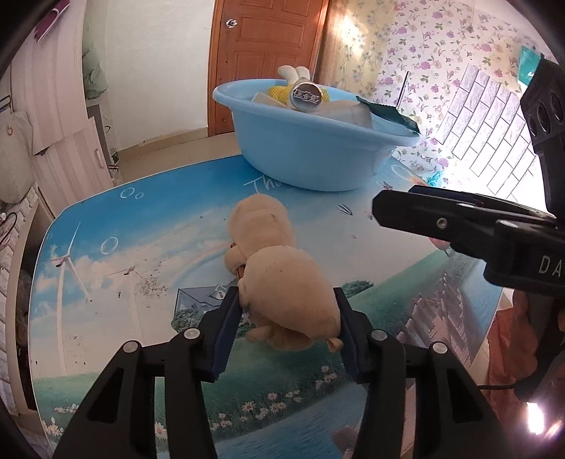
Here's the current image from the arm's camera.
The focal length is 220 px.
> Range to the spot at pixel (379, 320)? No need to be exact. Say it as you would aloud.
fourteen centimetres
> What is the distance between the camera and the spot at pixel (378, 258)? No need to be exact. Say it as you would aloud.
nineteen centimetres
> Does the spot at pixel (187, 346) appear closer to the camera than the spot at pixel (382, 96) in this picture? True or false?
true
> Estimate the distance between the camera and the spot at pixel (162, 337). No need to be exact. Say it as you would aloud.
twelve centimetres
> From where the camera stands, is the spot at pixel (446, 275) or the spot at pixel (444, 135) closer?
the spot at pixel (446, 275)
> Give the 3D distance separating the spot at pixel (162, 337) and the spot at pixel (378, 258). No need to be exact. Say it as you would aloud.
nineteen centimetres
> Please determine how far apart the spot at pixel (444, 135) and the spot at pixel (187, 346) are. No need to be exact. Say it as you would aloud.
one hundred forty-seven centimetres
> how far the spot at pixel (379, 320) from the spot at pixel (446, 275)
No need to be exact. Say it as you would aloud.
eleven centimetres
